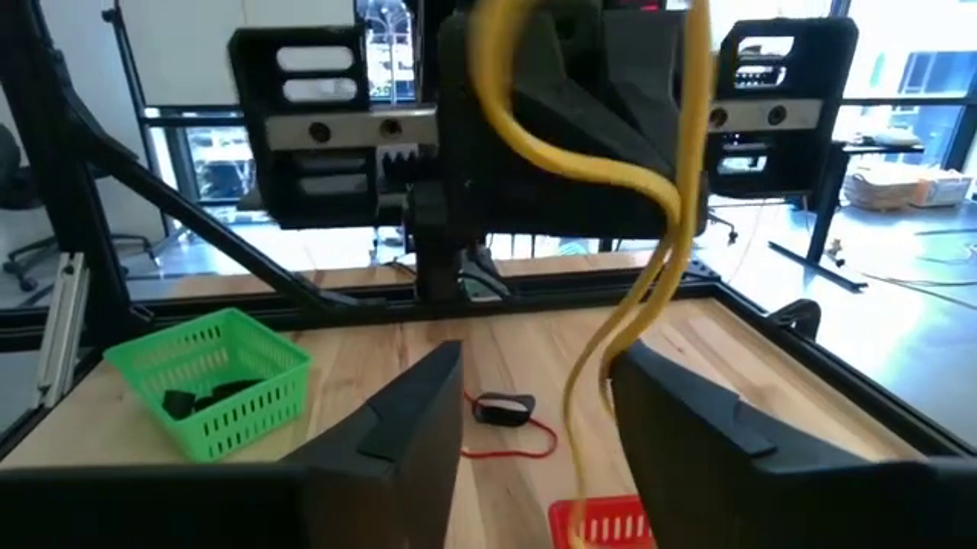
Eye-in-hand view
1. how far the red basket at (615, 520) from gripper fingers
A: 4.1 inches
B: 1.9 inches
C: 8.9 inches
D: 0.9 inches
C
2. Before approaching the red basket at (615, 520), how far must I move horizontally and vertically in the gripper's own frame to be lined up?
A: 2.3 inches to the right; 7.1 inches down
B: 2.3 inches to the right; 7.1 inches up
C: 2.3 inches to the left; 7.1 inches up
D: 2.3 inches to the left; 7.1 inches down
A
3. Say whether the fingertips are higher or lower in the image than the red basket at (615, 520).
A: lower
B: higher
B
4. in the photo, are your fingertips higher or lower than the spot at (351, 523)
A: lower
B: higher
B
